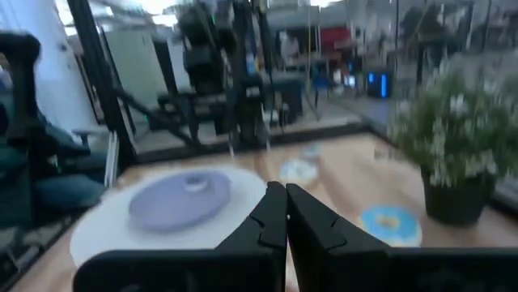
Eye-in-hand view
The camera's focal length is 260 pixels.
What is the depth gap between the gripper fingertips and the tiny blue donut at (387, 222), along the approach direction only?
=> 20.4 cm
how should u move the fingers to reach the plant pot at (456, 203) (side, height, depth)
=> right by 25.4 cm / down by 13.9 cm / forward by 20.9 cm
lateral/vertical alignment correction for the tiny blue donut at (387, 222)
=> right by 16.3 cm / down by 16.6 cm
